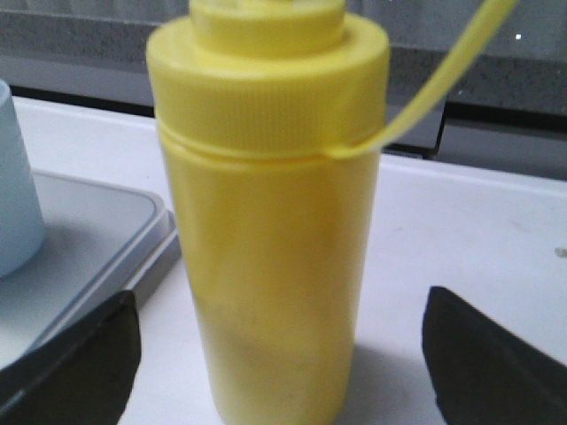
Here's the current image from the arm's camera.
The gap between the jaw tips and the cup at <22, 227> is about 15.9 cm.
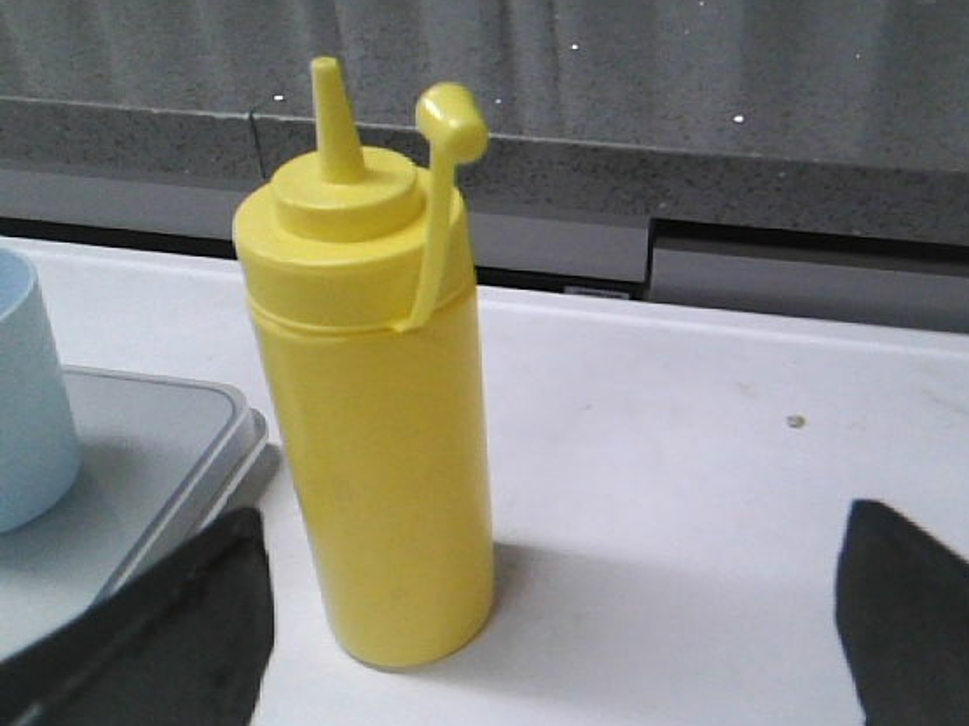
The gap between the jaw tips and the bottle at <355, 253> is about 11.6 cm.
